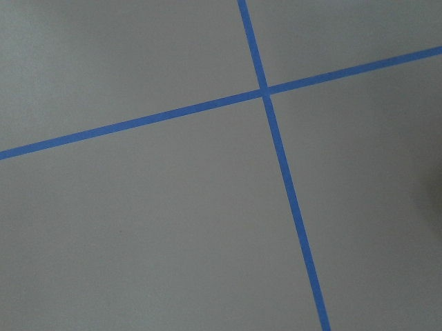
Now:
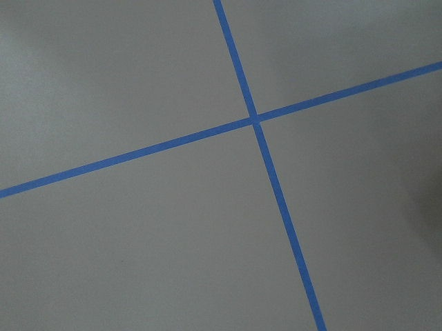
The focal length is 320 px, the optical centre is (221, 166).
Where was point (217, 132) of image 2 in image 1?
[225, 103]
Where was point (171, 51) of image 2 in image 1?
[180, 15]
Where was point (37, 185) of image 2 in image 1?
[35, 149]
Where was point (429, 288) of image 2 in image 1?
[431, 272]
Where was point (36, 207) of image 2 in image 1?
[34, 172]
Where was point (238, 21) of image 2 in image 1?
out of view
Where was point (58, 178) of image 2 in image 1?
[57, 142]
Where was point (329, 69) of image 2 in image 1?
[345, 44]
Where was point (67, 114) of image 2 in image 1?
[68, 76]
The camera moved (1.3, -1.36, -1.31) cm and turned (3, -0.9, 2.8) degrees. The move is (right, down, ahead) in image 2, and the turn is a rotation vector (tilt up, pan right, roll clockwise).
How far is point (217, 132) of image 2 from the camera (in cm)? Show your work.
Same point in image 1: (225, 103)
Lens distortion: small
Without the rotation = (225, 103) rotated by (-3, 0.9, -2.8) degrees = (227, 120)
Disparity in y = 120 - 132 = -12 px
Pixels from centre = 120 - 166 = -46 px
Depth = (focal length * move down - pixels from centre * move ahead) / disparity = (320 * (-1.36) - (-46) * (-1.31)) / (-12) = (-435.2 - 60.26) / (-12) = -495.46 / (-12) = 41.3 cm
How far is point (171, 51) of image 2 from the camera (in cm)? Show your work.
Same point in image 1: (180, 15)
Lens distortion: small
Without the rotation = (180, 15) rotated by (-3, 0.9, -2.8) degrees = (179, 37)
Disparity in y = 37 - 51 = -14 px
Pixels from centre = 37 - 166 = -129 px
Depth = (focal length * move down - pixels from centre * move ahead) / disparity = (320 * (-1.36) - (-129) * (-1.31)) / (-14) = (-435.2 - 168.99) / (-14) = -604.19 / (-14) = 43.2 cm
